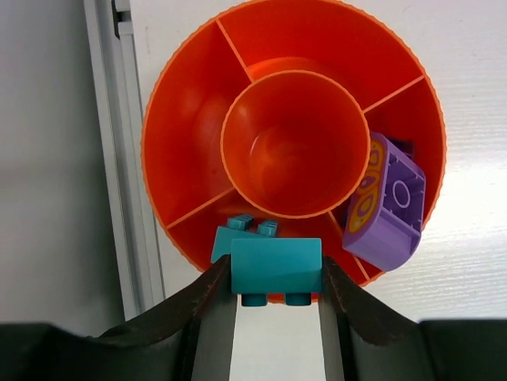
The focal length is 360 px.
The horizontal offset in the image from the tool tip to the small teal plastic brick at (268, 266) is 0.3 cm to the left.
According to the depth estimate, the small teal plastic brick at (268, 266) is 12.8 cm from the camera.
